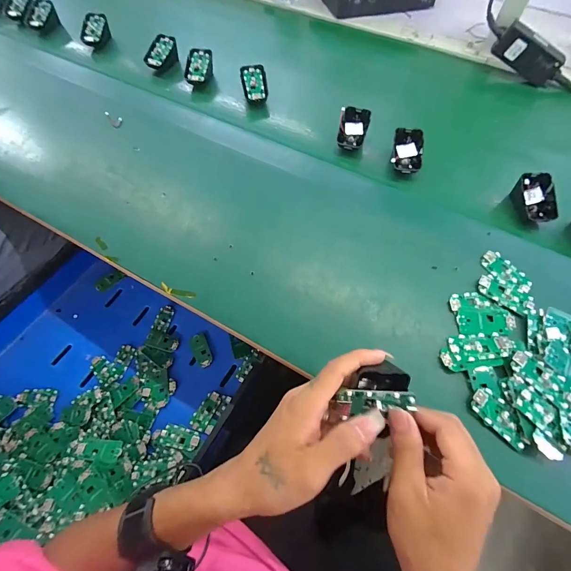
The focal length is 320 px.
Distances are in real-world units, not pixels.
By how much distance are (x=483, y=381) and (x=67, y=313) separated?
0.72 metres

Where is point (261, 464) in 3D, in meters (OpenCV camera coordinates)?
(-0.017, 0.130, 0.239)

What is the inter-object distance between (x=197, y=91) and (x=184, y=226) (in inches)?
12.14

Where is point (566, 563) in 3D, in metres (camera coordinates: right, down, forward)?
(0.679, 0.668, 0.791)

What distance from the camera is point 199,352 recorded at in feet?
1.99

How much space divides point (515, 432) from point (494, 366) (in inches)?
2.57

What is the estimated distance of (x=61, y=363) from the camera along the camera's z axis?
611 mm

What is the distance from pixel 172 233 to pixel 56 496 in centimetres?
41.7

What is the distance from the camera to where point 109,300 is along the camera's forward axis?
0.66 meters

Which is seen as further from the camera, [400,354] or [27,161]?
[27,161]

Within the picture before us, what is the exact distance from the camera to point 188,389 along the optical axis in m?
0.58

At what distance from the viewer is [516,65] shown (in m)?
0.57

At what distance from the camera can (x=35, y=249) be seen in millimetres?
587

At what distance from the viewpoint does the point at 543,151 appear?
0.71m

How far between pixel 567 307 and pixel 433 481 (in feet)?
1.11

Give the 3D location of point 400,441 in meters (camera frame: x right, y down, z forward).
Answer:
(0.088, 0.118, 0.249)

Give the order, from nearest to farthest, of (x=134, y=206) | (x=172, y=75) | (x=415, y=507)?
(x=415, y=507), (x=134, y=206), (x=172, y=75)

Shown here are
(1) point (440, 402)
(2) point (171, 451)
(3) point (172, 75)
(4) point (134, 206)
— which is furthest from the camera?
(3) point (172, 75)

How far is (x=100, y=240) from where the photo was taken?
0.45 metres

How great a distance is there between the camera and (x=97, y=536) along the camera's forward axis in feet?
0.96

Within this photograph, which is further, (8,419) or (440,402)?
(8,419)

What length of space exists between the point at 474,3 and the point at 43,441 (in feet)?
4.12

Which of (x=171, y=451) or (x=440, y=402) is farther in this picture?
(x=171, y=451)
